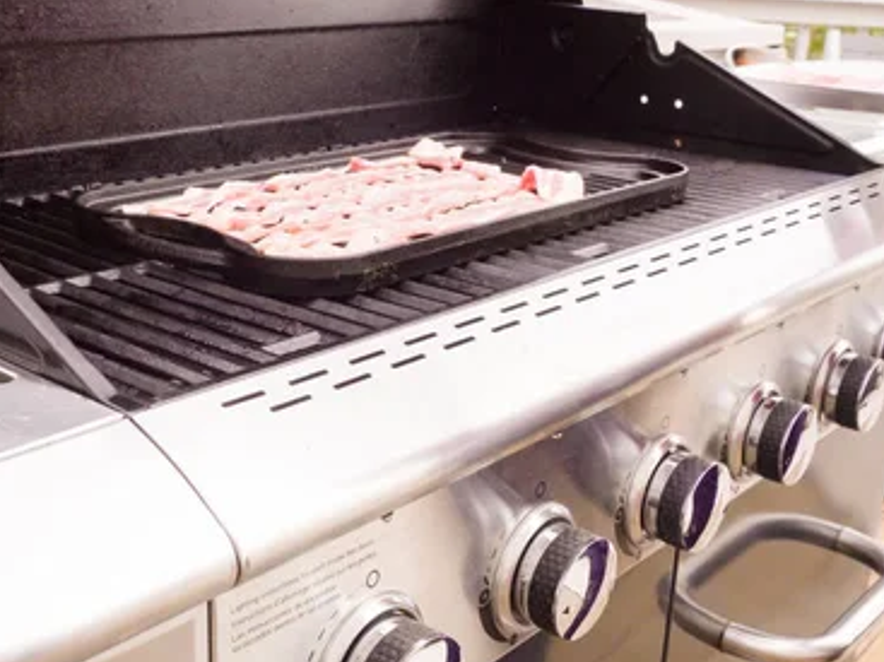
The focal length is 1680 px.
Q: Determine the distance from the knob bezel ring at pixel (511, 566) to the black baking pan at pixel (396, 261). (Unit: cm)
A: Best guess: 21.5 centimeters.
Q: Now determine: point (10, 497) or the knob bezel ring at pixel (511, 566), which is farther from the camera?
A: The knob bezel ring at pixel (511, 566) is the more distant one.
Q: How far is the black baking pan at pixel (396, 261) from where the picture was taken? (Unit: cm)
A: That's 105.2 centimeters.
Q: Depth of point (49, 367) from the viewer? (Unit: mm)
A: Its depth is about 890 millimeters.
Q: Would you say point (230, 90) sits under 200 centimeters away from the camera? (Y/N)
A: Y
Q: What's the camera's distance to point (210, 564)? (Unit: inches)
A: 30.8 inches, roughly.
